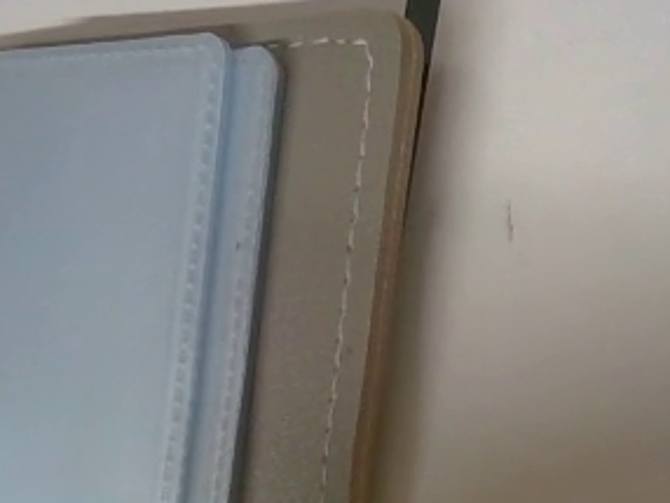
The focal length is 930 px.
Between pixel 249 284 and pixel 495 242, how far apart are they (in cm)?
2.5

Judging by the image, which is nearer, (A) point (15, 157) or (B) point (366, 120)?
(B) point (366, 120)

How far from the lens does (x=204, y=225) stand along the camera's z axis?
0.322 ft

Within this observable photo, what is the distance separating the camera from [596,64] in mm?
89

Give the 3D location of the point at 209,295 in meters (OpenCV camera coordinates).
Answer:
(-0.013, 0.005, 0.097)

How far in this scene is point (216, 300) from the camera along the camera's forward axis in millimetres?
96

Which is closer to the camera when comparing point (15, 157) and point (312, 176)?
point (312, 176)

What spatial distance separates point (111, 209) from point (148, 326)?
0.049ft

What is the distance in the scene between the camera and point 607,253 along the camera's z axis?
8.6 cm

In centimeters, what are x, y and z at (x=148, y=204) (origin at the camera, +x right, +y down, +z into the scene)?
(-2.1, -0.5, 10.2)

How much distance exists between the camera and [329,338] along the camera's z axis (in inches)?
3.55

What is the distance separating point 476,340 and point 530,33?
0.098 ft

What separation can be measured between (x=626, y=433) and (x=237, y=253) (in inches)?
1.64

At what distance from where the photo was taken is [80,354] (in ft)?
0.343

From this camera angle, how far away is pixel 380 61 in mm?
94

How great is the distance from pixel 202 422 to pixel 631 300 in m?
0.044

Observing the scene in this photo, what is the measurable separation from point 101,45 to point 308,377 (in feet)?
0.162

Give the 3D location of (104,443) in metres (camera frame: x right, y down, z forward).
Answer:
(-0.026, 0.022, 0.101)

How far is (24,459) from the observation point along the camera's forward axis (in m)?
0.107

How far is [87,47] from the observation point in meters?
0.112
